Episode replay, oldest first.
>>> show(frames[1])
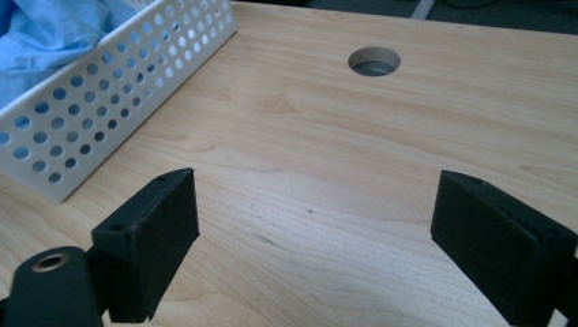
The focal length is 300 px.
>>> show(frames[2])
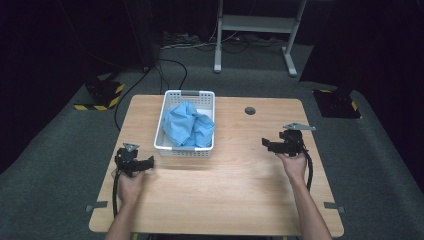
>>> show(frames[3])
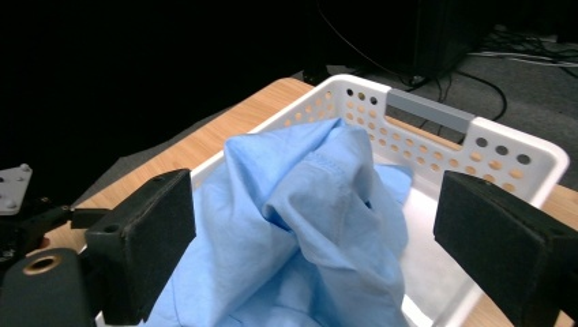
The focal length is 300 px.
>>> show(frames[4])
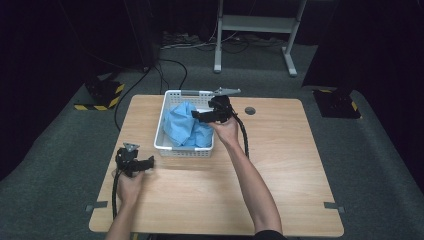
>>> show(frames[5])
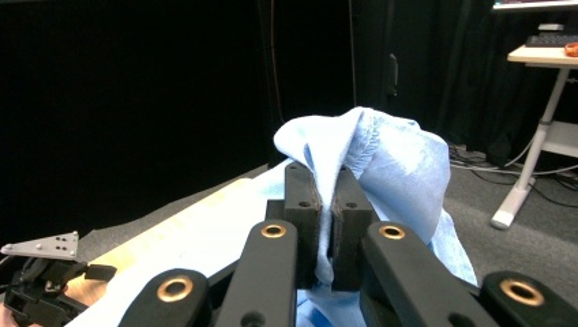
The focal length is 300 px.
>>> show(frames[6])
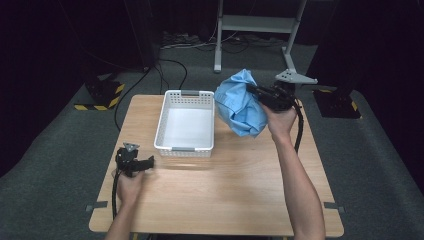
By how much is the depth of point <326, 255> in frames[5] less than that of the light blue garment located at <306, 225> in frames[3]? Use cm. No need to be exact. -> 3cm
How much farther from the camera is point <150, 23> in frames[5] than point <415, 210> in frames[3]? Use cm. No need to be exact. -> 83cm
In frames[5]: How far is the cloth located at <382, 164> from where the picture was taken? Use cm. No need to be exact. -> 13cm
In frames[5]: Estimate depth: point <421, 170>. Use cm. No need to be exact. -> 13cm
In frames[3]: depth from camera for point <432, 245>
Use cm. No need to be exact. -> 25cm
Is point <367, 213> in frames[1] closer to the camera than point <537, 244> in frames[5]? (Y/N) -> Y
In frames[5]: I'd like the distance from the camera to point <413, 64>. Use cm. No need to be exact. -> 154cm
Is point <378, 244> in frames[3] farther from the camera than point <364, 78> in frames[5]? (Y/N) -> N
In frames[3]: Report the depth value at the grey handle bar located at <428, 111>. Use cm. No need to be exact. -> 26cm
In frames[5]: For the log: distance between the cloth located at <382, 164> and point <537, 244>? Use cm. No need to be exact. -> 152cm
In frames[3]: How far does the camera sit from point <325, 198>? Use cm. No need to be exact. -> 14cm
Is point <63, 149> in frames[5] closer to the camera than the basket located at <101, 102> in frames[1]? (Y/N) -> N
